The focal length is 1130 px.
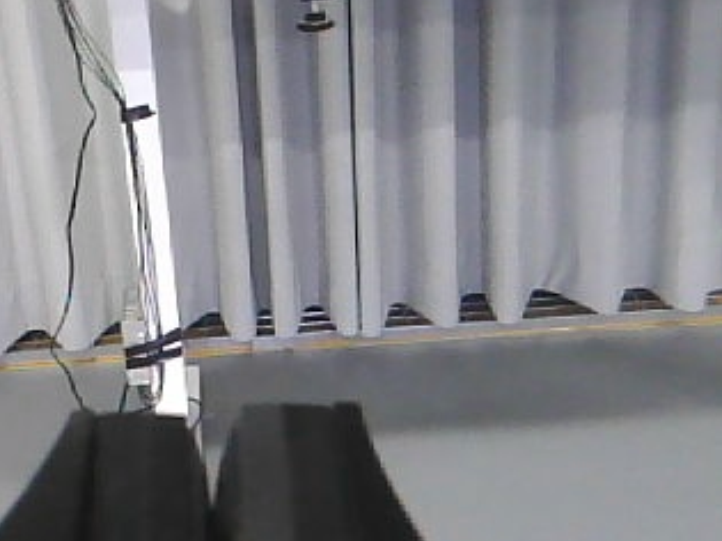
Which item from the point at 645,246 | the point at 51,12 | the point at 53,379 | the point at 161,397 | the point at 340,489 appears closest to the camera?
the point at 340,489

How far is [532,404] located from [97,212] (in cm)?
78.7

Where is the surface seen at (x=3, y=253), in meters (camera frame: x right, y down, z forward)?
(-0.616, -0.027, 1.909)

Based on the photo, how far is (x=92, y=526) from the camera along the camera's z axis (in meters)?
0.10

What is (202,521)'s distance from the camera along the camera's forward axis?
0.321ft

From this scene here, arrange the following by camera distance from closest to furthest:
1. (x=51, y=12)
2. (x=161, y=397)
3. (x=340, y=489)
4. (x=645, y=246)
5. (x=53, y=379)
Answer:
(x=340, y=489) < (x=161, y=397) < (x=51, y=12) < (x=53, y=379) < (x=645, y=246)

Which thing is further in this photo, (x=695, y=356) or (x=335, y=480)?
(x=695, y=356)

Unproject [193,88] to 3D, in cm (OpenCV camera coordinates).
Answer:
(-26.9, -29.5, 181.0)

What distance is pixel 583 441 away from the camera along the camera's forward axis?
1775 mm

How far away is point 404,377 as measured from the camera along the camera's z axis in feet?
6.36

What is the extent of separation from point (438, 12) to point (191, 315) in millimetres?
682

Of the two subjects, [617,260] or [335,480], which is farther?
[617,260]

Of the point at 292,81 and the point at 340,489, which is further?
the point at 292,81

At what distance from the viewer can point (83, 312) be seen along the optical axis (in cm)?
198.5

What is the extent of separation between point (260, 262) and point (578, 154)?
1.841 feet

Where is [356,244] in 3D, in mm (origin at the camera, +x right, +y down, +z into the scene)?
(-8, -44, 1935)

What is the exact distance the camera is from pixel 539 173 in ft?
6.46

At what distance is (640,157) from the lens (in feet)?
6.51

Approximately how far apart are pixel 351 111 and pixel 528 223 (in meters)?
0.38

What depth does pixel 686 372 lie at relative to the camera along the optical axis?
6.389ft

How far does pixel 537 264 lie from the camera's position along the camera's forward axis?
204.5 centimetres

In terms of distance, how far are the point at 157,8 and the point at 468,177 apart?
0.60 metres

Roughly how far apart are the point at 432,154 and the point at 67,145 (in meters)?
0.60
